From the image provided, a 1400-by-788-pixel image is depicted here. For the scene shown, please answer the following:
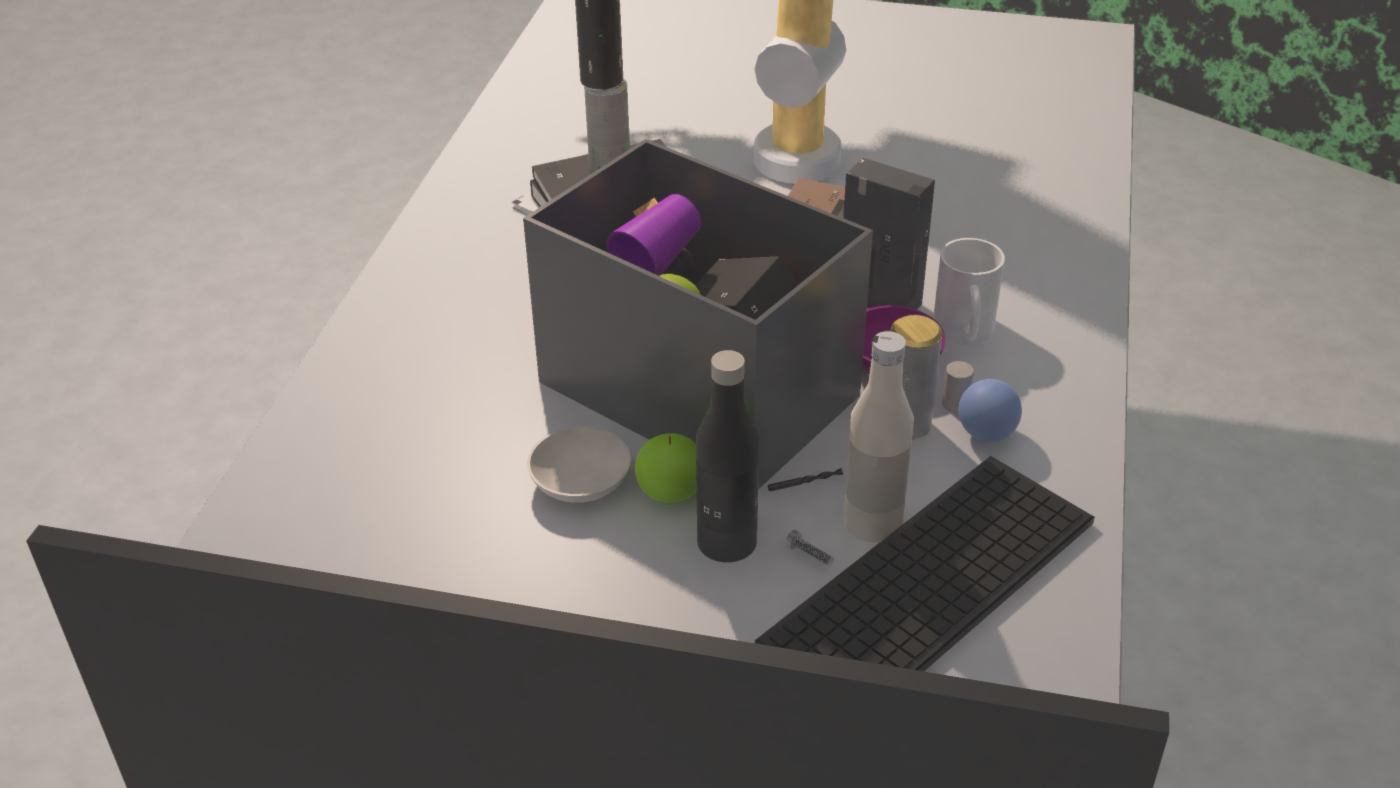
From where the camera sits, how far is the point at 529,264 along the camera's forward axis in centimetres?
163.7

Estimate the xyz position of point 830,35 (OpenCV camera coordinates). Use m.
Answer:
(0.167, -0.459, 1.982)

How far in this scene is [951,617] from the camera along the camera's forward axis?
1446 mm

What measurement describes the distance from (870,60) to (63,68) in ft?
8.885

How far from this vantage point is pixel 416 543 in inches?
60.99

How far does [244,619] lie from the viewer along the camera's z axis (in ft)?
4.325

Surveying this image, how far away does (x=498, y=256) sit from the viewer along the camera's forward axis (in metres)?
1.933

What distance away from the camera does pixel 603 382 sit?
166.4 cm

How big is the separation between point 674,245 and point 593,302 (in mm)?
103

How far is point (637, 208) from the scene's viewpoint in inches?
69.03

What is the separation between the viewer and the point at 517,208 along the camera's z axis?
2.012 m

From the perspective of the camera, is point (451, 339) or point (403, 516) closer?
point (403, 516)

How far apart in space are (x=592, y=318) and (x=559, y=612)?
447 millimetres

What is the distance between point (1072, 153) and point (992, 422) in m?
0.642

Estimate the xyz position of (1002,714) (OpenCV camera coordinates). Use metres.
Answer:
(0.231, 0.244, 1.181)

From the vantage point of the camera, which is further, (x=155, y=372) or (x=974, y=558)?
(x=155, y=372)
